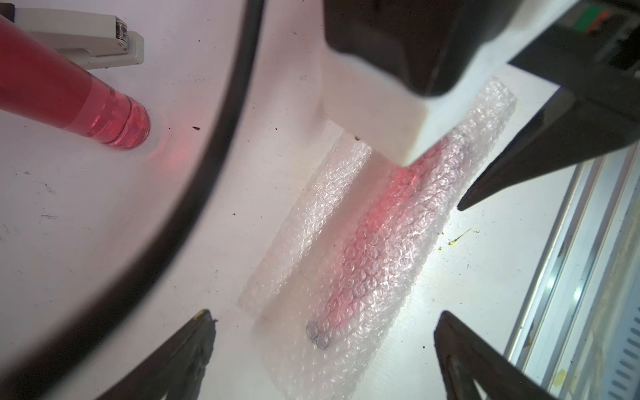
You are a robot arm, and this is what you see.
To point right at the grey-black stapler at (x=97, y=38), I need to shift two hundred twenty-four millimetres to the left and one hundred twenty millimetres up.
